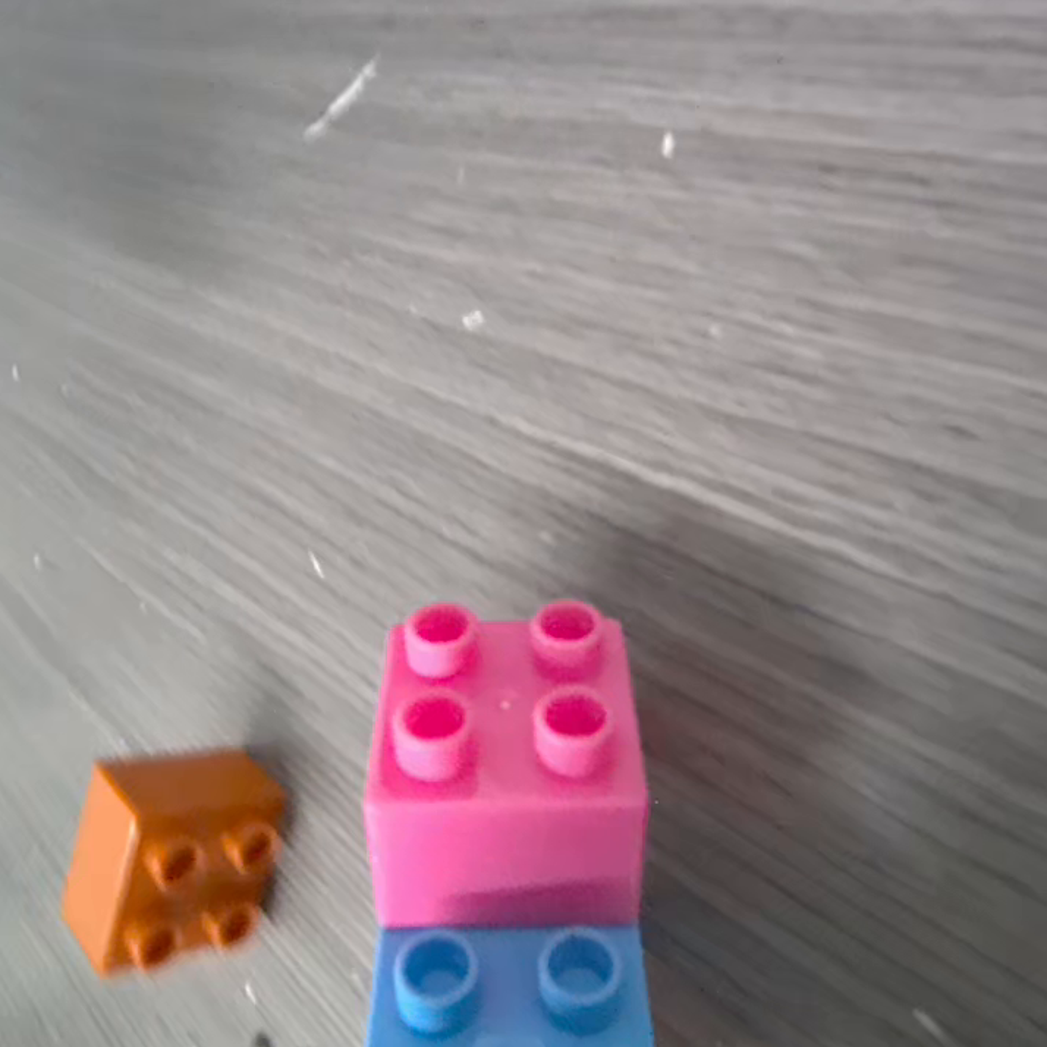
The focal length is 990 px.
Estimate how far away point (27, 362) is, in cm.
30.6
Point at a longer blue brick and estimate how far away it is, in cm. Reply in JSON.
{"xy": [490, 1006], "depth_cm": 10.2}
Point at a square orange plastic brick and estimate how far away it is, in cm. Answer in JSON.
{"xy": [178, 836], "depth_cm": 17.9}
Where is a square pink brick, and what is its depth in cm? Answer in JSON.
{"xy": [511, 799], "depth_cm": 10.4}
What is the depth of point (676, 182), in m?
0.142
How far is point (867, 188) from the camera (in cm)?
12.2
